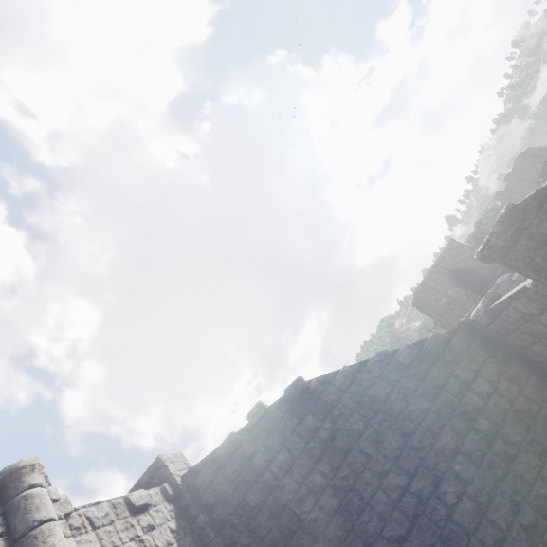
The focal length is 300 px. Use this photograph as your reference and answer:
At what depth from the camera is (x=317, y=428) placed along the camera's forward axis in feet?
27.7

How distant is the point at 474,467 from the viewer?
7.13 meters

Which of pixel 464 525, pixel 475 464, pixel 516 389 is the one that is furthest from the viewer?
pixel 516 389

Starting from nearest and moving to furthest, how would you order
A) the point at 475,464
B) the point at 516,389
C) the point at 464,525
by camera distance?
the point at 464,525 < the point at 475,464 < the point at 516,389

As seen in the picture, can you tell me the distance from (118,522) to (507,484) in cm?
854

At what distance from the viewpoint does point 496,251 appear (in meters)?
5.17

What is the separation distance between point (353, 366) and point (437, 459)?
114 inches

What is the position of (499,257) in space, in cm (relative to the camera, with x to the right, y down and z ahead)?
(396, -28, 522)

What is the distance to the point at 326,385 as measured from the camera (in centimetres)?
890

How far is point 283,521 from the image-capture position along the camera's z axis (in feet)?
25.2

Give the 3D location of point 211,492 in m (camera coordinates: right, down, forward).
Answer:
(-1.68, 6.02, 8.48)

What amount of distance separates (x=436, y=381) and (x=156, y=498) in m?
7.93

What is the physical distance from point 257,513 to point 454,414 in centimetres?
566

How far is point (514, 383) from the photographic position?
7702 mm

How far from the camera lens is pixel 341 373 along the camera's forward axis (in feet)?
29.2

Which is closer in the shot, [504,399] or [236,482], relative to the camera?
[504,399]

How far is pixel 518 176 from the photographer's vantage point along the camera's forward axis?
174 feet

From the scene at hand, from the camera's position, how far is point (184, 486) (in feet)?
28.4

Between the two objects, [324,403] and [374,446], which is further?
[324,403]

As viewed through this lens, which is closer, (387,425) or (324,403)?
(387,425)

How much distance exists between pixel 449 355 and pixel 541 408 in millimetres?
2197

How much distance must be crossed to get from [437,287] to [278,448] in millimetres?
22433

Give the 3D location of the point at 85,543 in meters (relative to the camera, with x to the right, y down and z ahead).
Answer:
(-3.36, 4.85, 5.61)
